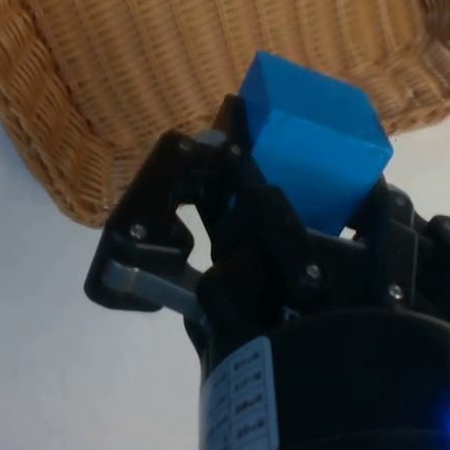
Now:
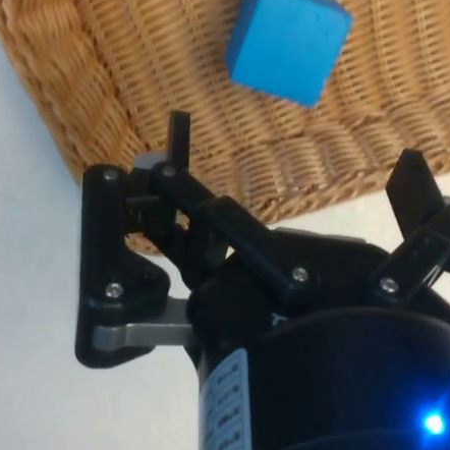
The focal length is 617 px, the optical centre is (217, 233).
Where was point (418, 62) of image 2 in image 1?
[340, 41]
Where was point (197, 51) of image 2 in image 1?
[133, 28]
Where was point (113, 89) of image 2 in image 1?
[53, 65]
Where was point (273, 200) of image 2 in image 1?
hidden
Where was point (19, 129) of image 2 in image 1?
out of view
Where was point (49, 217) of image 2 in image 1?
out of view
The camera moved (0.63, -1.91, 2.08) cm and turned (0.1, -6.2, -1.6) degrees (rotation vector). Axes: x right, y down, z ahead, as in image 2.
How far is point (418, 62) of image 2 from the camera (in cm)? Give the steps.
In image 1: (340, 41)
Lens distortion: small
Corrected for the turn = (340, 41) rotated by (-0.1, 6.2, 1.6) degrees = (417, 41)
Disparity in y = 41 - 62 = -21 px
Pixels from centre = 41 - 233 = -192 px
Depth = (focal length × move down - pixels from centre × move ahead) / disparity = (617 × (-1.91) - (-192) × 2.08) / (-21) = (-1178.47 - (-399.36)) / (-21) = -779.11 / (-21) = 37.1 cm
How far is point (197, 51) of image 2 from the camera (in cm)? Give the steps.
In image 1: (133, 28)
Lens distortion: small
Corrected for the turn = (133, 28) rotated by (-0.1, 6.2, 1.6) degrees = (206, 30)
Disparity in y = 30 - 51 = -21 px
Pixels from centre = 30 - 233 = -203 px
Depth = (focal length × move down - pixels from centre × move ahead) / disparity = (617 × (-1.91) - (-203) × 2.08) / (-21) = (-1178.47 - (-422.24)) / (-21) = -756.23 / (-21) = 36.0 cm
